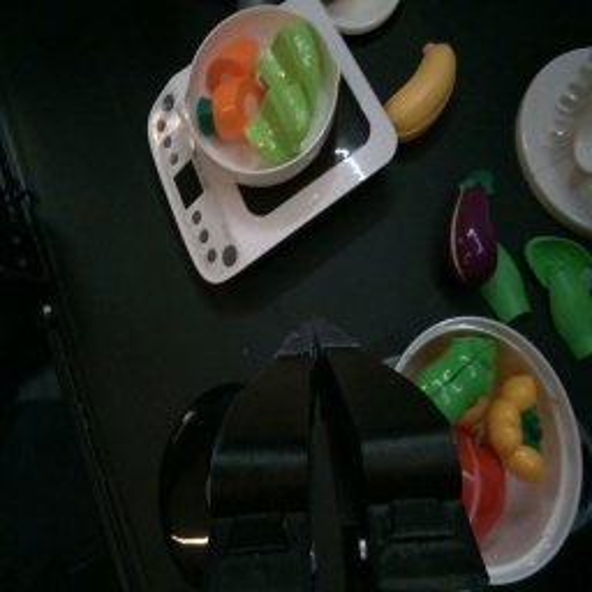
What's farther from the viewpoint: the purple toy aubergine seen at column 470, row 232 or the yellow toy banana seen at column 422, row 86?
the yellow toy banana
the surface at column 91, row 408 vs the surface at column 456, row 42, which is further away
the surface at column 456, row 42
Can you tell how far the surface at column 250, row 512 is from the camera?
around 2.8 in
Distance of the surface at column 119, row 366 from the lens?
around 12.8 in
